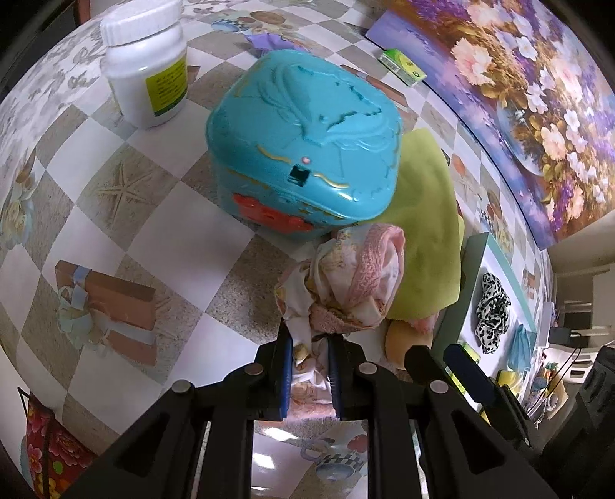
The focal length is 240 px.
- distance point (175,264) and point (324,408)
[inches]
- 4.8 in
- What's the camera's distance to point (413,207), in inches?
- 5.5 in
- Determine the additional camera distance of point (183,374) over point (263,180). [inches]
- 1.9 in
